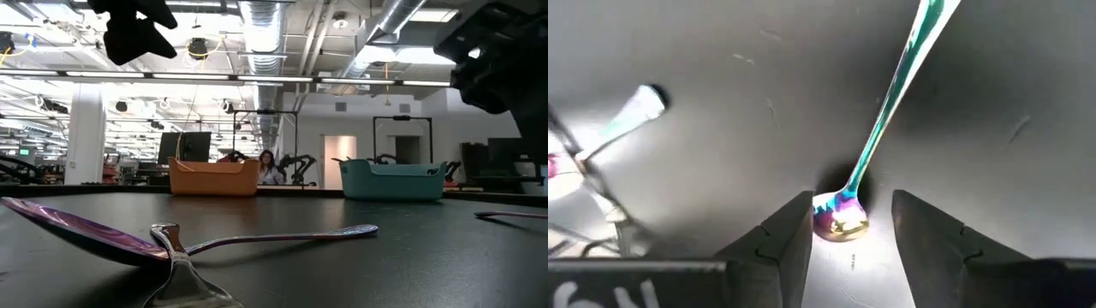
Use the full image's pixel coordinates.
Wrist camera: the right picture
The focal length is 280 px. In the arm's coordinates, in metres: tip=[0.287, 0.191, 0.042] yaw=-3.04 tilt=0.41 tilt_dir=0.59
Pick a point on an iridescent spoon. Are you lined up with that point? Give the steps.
Iridescent spoon: pixel (885, 111)
Where the gripper would land: (874, 155)
Offset right in the picture ≈ 0.003 m
Offset up in the picture ≈ 0.024 m
Picture right, in the arm's axes = (cos(yaw), sin(yaw)) = (cos(-3.04), sin(-3.04)) = (-0.995, -0.101)
Picture up, in the arm's axes = (-sin(yaw), cos(yaw)) = (0.101, -0.995)
Move = offset right · picture right + offset up · picture up = 0.003 · (-0.995, -0.101) + 0.024 · (0.101, -0.995) = (-0.001, -0.024) m
New position = tip + move = (0.287, 0.191) + (-0.001, -0.024) = (0.286, 0.167) m
Distance to move = √((-0.001)² + (-0.024)²) = 0.024 m
Lined up (within 0.02 m)? 0.024 ≥ 0.02, so no
